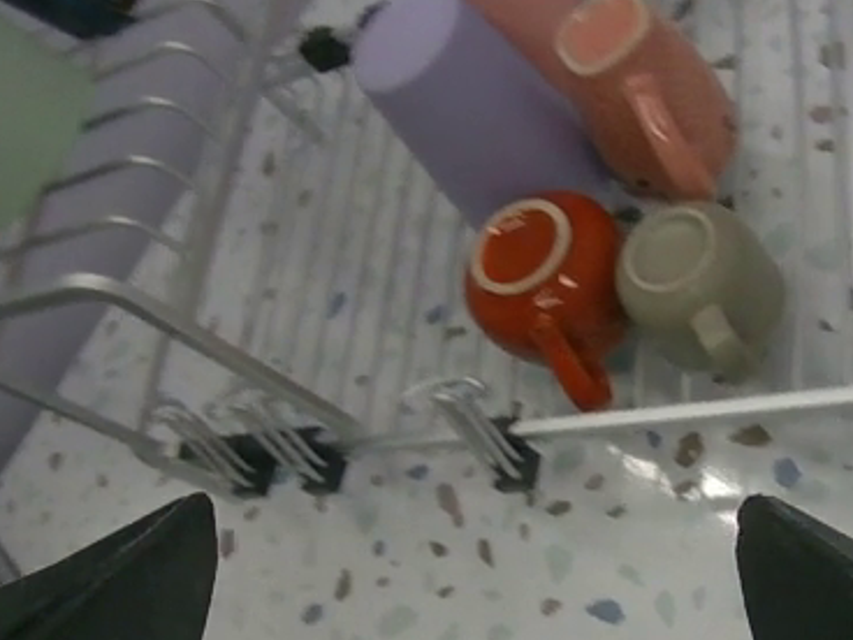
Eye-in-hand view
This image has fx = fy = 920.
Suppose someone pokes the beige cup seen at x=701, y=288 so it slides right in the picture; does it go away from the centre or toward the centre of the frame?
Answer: Away from the centre
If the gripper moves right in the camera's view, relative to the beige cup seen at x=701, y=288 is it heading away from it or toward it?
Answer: Toward it
